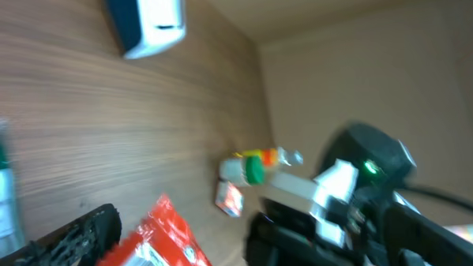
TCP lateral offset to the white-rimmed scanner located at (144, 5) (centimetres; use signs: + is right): -14
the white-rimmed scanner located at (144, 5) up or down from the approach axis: up
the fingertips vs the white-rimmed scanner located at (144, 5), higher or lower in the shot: lower
